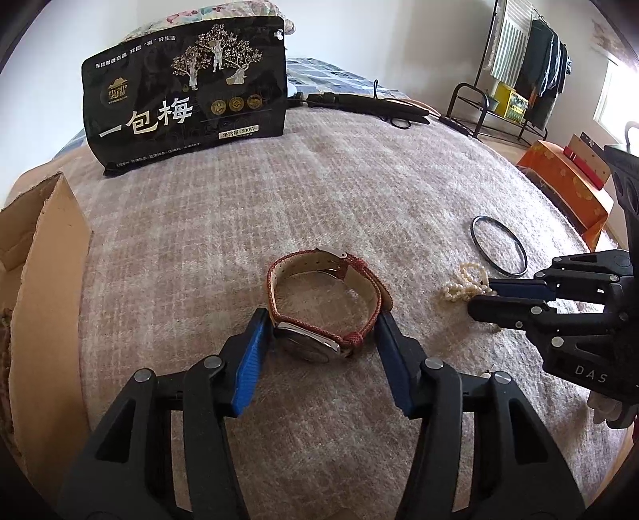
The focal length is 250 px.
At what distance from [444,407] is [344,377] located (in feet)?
0.199

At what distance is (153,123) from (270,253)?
201mm

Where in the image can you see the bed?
(320, 192)

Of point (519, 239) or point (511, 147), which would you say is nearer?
point (519, 239)

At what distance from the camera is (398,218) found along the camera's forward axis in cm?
18.5

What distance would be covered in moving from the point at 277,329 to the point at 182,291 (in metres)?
0.067

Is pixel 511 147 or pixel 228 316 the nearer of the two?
pixel 228 316

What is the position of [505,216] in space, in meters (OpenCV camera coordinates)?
(0.203, -0.039, 0.213)

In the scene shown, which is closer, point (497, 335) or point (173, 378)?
point (173, 378)

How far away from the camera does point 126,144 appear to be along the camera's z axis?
0.601ft

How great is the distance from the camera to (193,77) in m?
0.182

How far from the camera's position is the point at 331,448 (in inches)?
3.28

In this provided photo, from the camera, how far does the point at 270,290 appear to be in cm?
11.4

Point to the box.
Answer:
(44, 280)

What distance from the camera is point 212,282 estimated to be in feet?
0.432

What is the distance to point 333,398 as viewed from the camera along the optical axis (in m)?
0.100

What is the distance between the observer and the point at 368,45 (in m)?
1.172

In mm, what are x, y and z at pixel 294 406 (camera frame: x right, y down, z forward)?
(-12, 70, 95)

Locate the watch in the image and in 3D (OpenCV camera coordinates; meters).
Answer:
(325, 297), at (0.002, 0.025, 0.133)

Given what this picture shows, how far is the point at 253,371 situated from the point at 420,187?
210 millimetres
